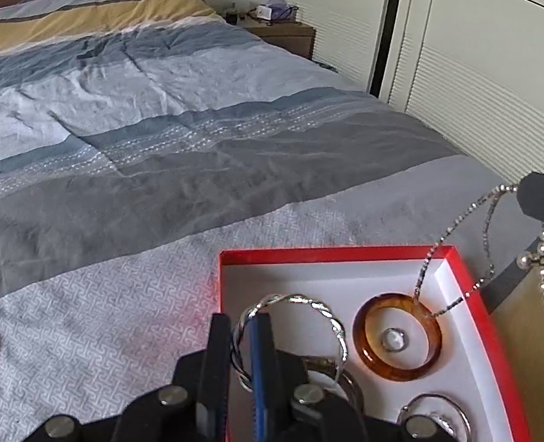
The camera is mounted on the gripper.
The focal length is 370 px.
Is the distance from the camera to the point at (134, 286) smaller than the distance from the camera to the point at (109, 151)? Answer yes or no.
Yes
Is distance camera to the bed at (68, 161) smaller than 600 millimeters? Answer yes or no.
Yes
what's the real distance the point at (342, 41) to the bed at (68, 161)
~1432 millimeters
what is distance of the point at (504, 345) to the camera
~262 millimeters
